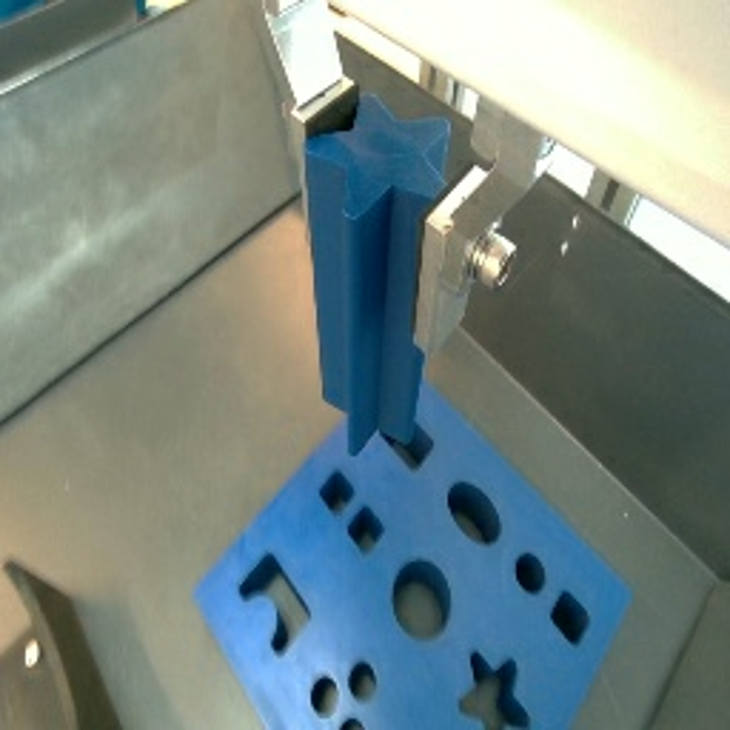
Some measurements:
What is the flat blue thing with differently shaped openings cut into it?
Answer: It looks like a shape-sorting board for fitting pieces into matching holes.
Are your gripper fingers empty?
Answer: No, they aren't.
which is deeper the spot at <212, 306> or the peg at <372, 272>
Answer in a sentence.
Answer: The spot at <212, 306> is the farther one.
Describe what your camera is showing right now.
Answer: Two metal gripper fingers hold a long blue star-shaped piece above a blue board with holes of various shapes, inside a grey metal bin.
Depth-wise, the spot at <386, 446> or the spot at <329, 78>: which comes first? Tell me briefly.
Answer: The spot at <329, 78>, by the look of it.
Find the distance between the spot at <423, 238> and the camera. (Unit: mm) Tell me briefly.
Answer: Around 113 millimetres.
